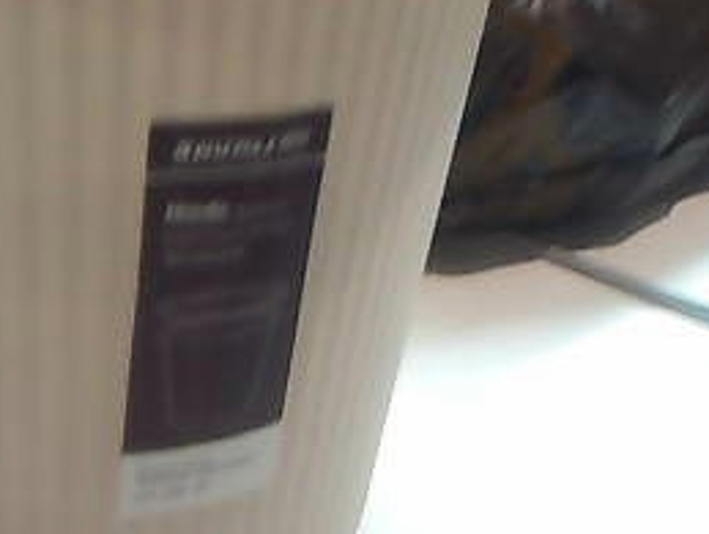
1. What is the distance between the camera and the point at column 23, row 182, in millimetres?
Approximately 269 millimetres.
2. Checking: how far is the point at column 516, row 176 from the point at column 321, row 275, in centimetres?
The distance is about 27.2 centimetres.
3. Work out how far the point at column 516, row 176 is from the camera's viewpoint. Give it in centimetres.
The depth is 56.9 centimetres.
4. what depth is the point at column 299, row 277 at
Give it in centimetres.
That's 30.9 centimetres.
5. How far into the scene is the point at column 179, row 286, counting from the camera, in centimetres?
The camera is 29.3 centimetres from the point at column 179, row 286.
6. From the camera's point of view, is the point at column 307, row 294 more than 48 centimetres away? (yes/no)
No
